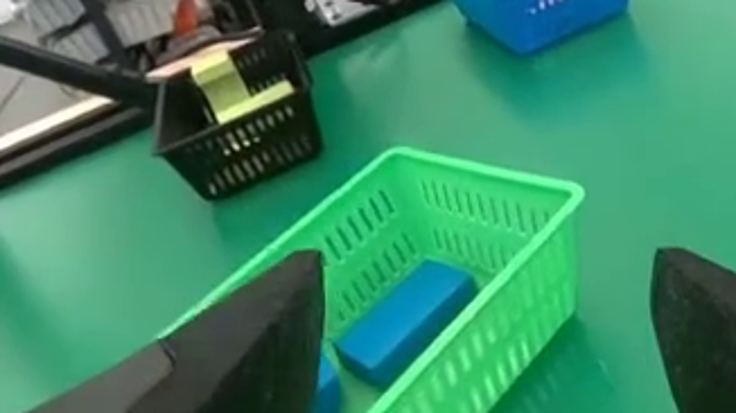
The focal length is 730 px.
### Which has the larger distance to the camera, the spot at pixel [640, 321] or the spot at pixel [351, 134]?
spot at pixel [351, 134]

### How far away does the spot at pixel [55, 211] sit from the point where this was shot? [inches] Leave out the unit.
23.2

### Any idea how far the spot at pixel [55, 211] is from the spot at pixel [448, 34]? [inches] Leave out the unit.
13.4

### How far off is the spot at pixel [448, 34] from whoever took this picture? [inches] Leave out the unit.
23.1

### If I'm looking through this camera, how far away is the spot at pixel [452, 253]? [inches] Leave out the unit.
13.0

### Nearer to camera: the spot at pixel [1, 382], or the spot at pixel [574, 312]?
spot at pixel [574, 312]

